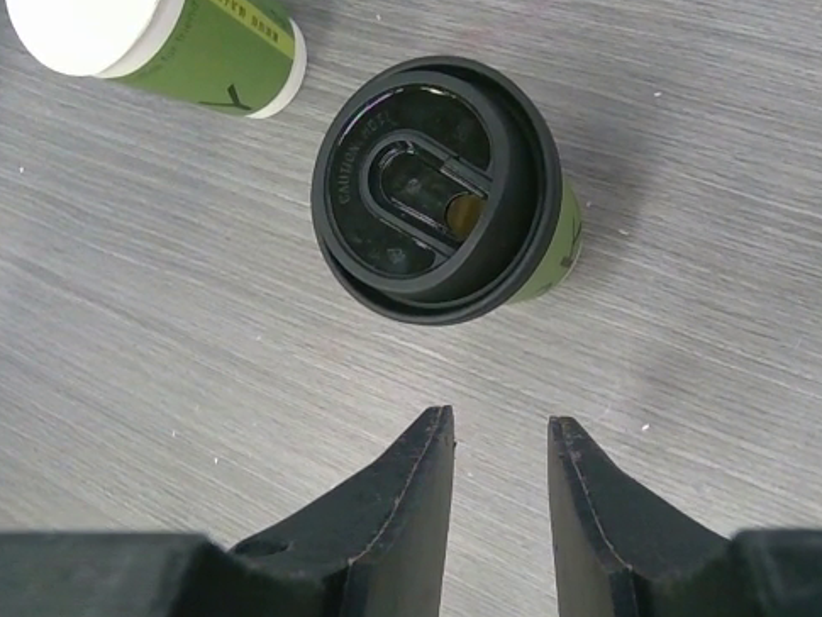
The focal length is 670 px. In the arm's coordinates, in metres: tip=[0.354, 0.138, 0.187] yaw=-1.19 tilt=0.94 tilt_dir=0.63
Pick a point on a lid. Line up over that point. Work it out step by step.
Lid: at (83, 2)
Going straight down, the gripper lands at: (618, 397)
Error right in the picture ~ -0.197 m
Error up in the picture ~ 0.160 m
Picture right, in the arm's axes = (cos(yaw), sin(yaw)) = (cos(-1.19), sin(-1.19)) = (0.372, -0.928)
Picture up, in the arm's axes = (-sin(yaw), cos(yaw)) = (0.928, 0.372)
Move = error right * picture right + error up * picture up = -0.197 * (0.372, -0.928) + 0.160 * (0.928, 0.372) = (0.075, 0.242) m
Target = tip + move = (0.354, 0.138) + (0.075, 0.242) = (0.429, 0.380) m
Distance to move = sqrt(0.075**2 + 0.242**2) = 0.253 m
Lined up before moving (within 0.02 m)? 0.253 >= 0.02, so no
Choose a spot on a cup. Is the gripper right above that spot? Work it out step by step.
Cup: at (161, 19)
Going straight down, the gripper lands at: (618, 397)
Error right in the picture ~ -0.166 m
Error up in the picture ~ 0.153 m
Picture right, in the arm's axes = (cos(yaw), sin(yaw)) = (cos(-1.19), sin(-1.19)) = (0.372, -0.928)
Picture up, in the arm's axes = (-sin(yaw), cos(yaw)) = (0.928, 0.372)
Move = error right * picture right + error up * picture up = -0.166 * (0.372, -0.928) + 0.153 * (0.928, 0.372) = (0.080, 0.211) m
Target = tip + move = (0.354, 0.138) + (0.080, 0.211) = (0.434, 0.349) m
Distance to move = sqrt(0.080**2 + 0.211**2) = 0.226 m
Lined up (within 0.02 m)? 0.226 >= 0.02, so no
